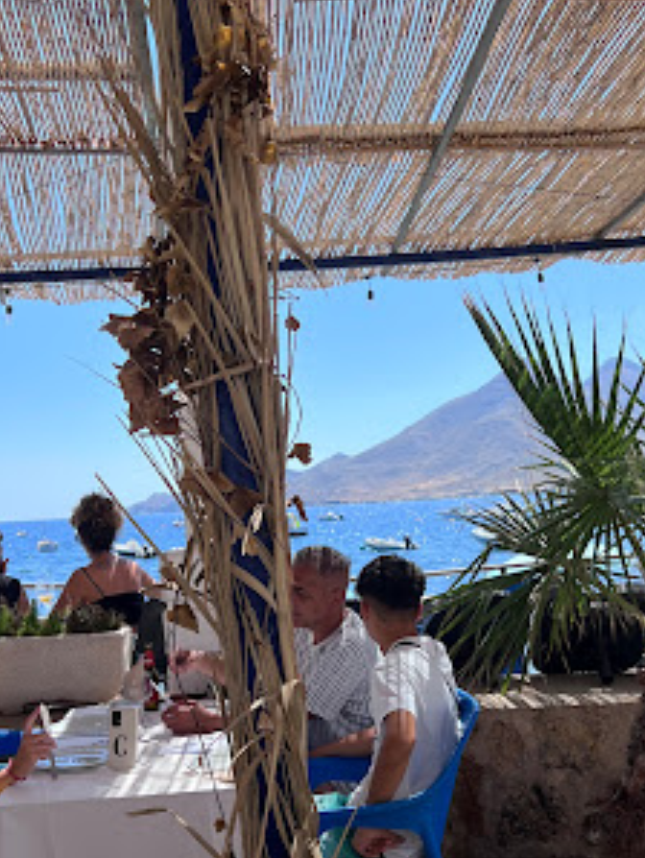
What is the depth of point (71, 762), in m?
2.948
